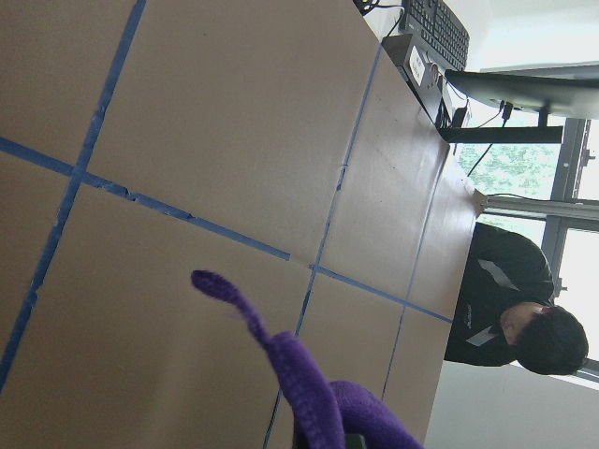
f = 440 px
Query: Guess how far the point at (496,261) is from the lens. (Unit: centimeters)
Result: Approximately 155.9 cm.
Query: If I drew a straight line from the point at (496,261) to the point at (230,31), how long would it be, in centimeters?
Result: I get 137.3 cm.
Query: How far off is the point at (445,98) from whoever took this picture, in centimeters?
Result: 117.4 cm, roughly.
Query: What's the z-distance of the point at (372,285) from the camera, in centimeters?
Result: The point at (372,285) sits about 85.3 cm away.
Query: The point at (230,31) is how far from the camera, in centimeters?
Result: 48.1 cm.
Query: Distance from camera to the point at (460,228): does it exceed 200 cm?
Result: No
